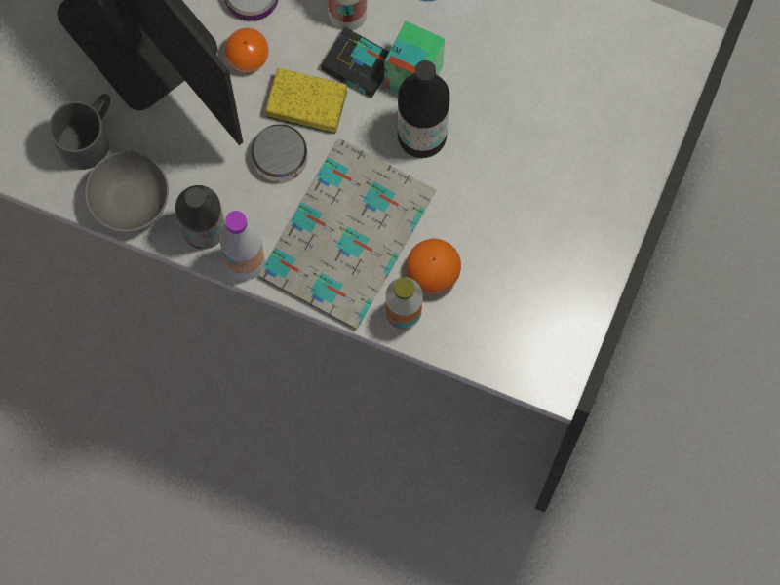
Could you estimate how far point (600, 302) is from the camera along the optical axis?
3.542 meters

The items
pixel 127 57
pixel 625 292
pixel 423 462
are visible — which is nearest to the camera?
pixel 625 292

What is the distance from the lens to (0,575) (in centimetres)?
426.4

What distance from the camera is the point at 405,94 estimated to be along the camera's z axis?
3400 millimetres

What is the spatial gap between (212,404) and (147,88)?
0.897 metres

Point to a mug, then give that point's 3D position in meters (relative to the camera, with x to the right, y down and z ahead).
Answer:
(80, 133), at (-0.475, -0.245, 3.599)

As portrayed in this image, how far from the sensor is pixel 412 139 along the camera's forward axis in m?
3.514

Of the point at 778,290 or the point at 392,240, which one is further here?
the point at 778,290

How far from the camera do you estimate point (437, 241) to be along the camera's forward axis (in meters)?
3.498

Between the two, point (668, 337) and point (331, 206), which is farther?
point (668, 337)

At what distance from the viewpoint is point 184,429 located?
4328 mm

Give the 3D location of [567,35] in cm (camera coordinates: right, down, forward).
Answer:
(27.6, -39.9, 364.2)

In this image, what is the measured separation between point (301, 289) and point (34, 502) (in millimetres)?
1003

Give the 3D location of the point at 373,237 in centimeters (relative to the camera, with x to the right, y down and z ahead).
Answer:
(-2.4, -8.3, 355.0)

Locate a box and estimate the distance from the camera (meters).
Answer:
(411, 52), 3.504 meters

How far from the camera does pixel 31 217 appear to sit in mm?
4424

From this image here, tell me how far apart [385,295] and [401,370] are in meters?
0.933

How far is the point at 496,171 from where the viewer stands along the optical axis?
3590mm

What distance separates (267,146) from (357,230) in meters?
0.187
